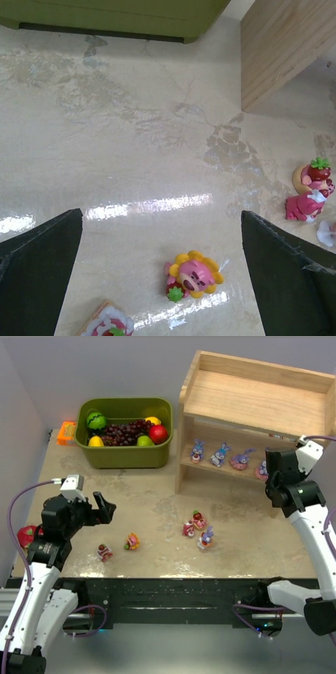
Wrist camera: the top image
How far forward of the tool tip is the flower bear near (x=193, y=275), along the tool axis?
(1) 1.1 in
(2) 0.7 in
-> (1) 1.1 in
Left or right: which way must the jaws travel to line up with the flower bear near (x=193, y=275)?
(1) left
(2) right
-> (2) right
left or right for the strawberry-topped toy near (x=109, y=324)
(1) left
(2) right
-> (1) left
